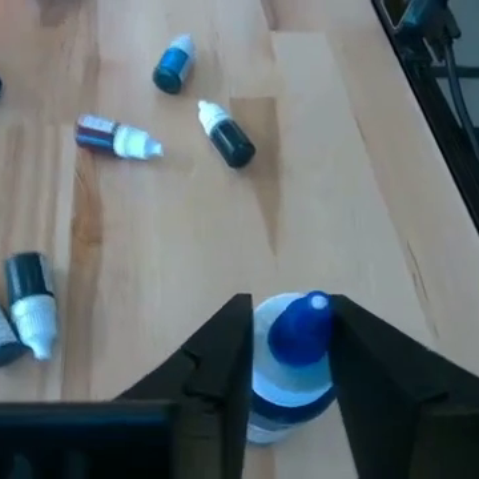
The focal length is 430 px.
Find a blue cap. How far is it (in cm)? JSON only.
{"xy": [300, 331], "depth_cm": 9.5}
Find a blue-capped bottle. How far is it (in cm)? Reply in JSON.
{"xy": [290, 374], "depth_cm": 10.2}
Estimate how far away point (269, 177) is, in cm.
25.5
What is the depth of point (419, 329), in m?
0.22
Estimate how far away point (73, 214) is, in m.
0.23
